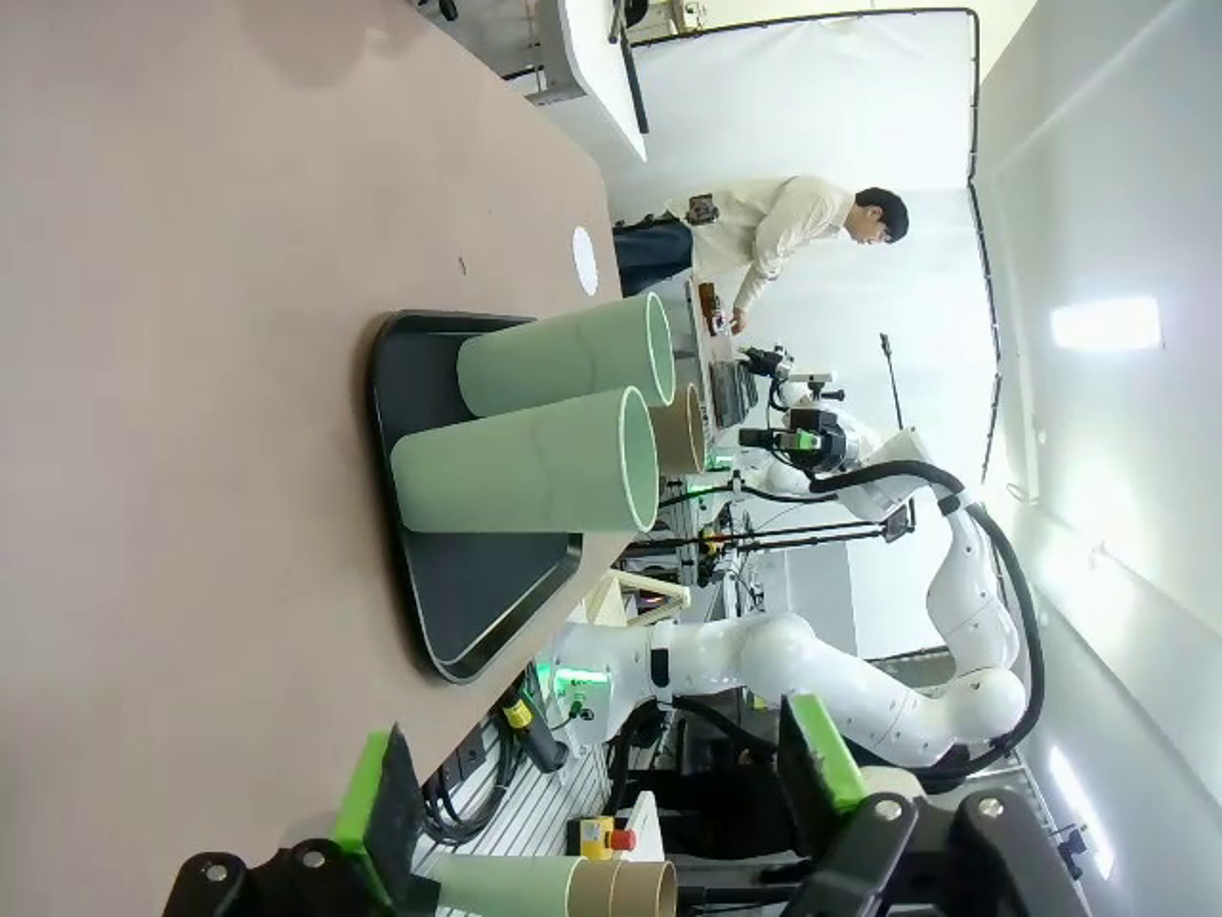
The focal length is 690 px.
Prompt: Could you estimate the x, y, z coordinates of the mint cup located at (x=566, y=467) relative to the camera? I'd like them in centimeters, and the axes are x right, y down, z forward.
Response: (-1.8, -0.3, 36.8)

